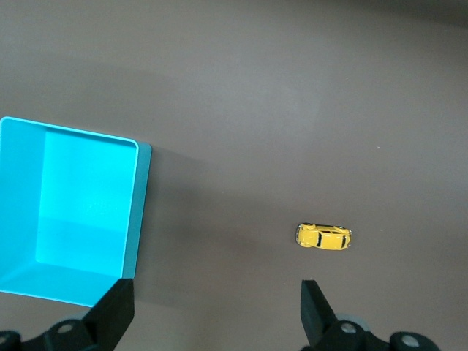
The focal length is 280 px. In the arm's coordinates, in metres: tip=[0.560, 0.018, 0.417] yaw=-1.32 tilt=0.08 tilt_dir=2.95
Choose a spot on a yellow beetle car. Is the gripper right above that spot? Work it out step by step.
Yellow beetle car: at (317, 235)
Where the gripper would land: (238, 175)
Offset right in the picture ≈ 0.156 m
Offset up in the picture ≈ -0.117 m
Picture right, in the arm's axes = (cos(yaw), sin(yaw)) = (cos(-1.32), sin(-1.32)) = (0.248, -0.969)
Picture up, in the arm's axes = (-sin(yaw), cos(yaw)) = (0.969, 0.248)
Move = offset right * picture right + offset up * picture up = 0.156 * (0.248, -0.969) + (-0.117) * (0.969, 0.248) = (-0.075, -0.180) m
Goal = tip + move = (0.560, 0.018) + (-0.075, -0.180) = (0.485, -0.162) m
Distance to move = sqrt((-0.075)^2 + (-0.180)^2) = 0.195 m
Lined up (within 0.02 m)? 0.195 >= 0.02, so no
